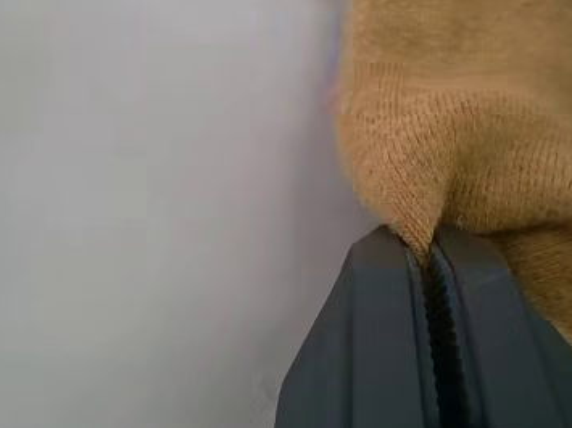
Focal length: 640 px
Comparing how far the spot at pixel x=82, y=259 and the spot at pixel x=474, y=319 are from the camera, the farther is the spot at pixel x=82, y=259.
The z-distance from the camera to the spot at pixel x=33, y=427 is 4 in.
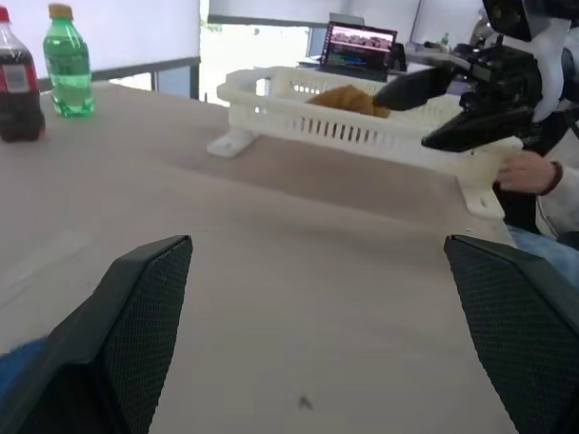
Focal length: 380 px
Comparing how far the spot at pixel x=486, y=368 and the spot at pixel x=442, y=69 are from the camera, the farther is the spot at pixel x=442, y=69.
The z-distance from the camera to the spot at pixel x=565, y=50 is 12 in.
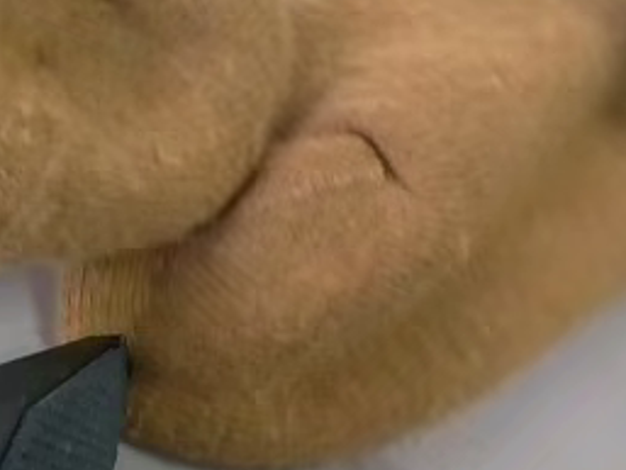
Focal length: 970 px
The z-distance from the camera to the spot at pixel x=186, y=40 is 4 in.
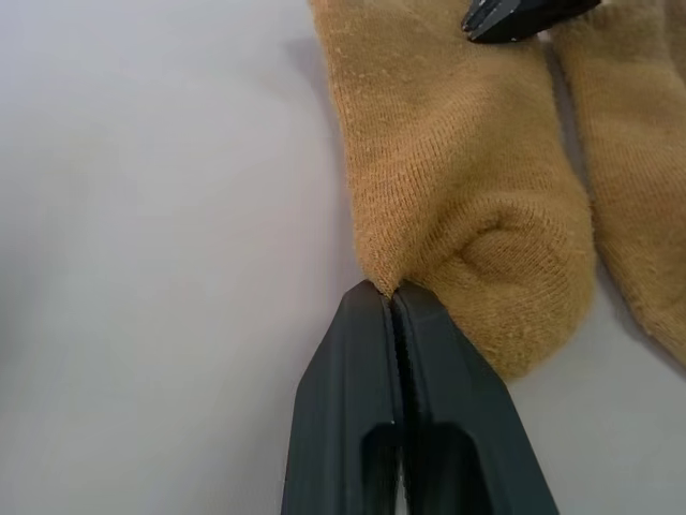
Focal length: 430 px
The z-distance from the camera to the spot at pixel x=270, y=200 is 4 in.
